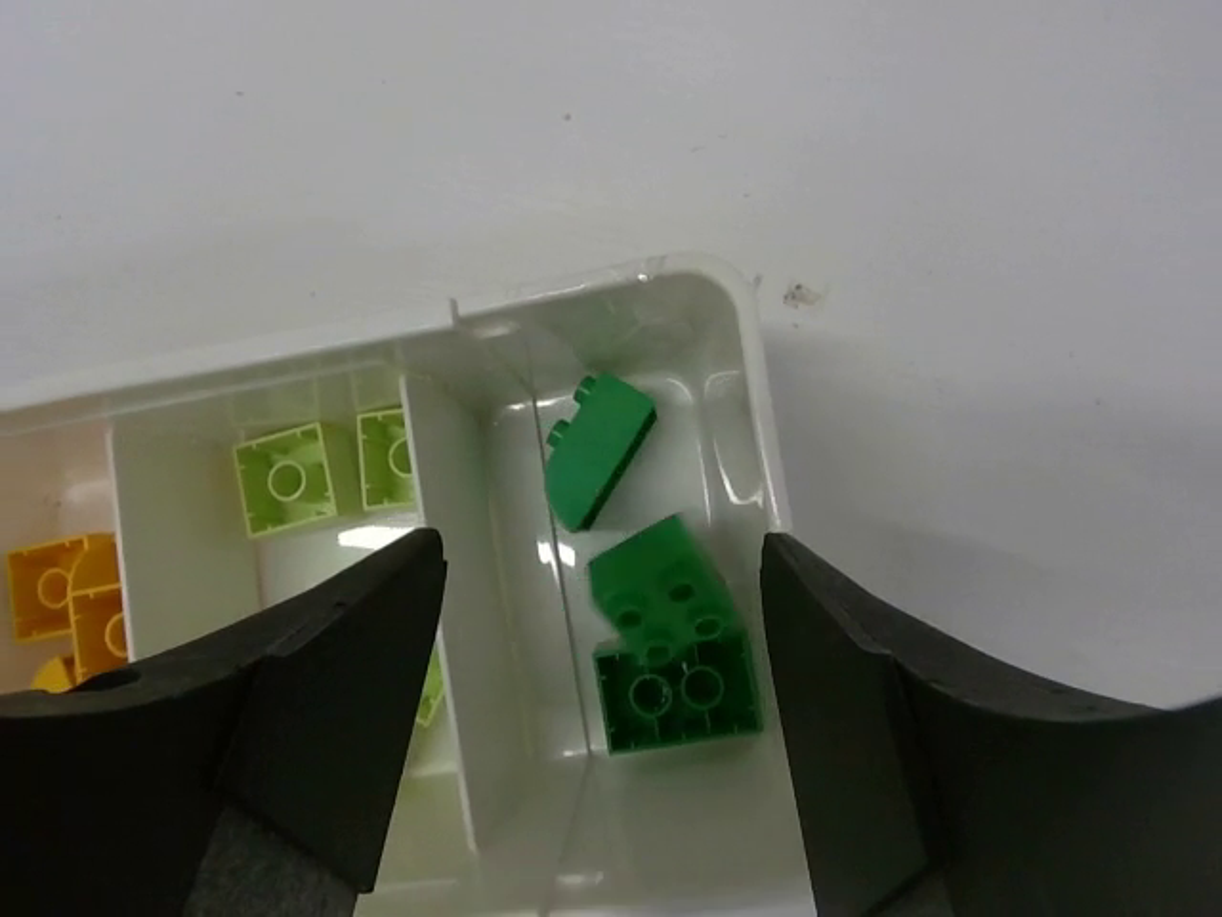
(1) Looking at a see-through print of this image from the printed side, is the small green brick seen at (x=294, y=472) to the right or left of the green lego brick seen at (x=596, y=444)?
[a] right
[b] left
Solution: b
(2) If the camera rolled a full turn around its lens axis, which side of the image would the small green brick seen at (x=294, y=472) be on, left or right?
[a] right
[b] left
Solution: b
